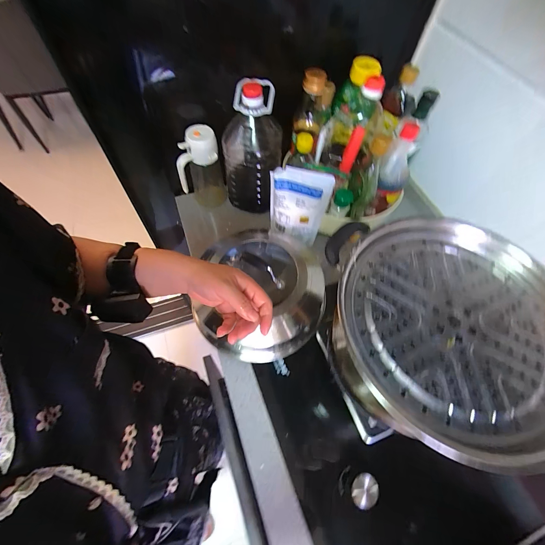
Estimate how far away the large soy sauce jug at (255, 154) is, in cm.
61.0
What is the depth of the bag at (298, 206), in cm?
55.9
